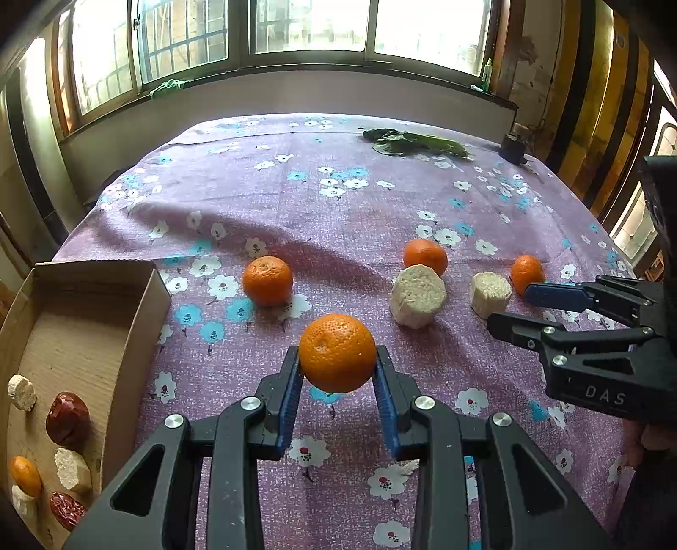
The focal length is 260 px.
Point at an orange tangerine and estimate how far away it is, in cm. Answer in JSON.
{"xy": [337, 352], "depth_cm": 10.3}
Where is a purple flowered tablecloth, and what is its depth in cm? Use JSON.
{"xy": [338, 203], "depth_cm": 25.7}
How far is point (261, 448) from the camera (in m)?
0.066
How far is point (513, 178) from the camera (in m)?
0.361
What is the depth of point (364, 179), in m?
0.296
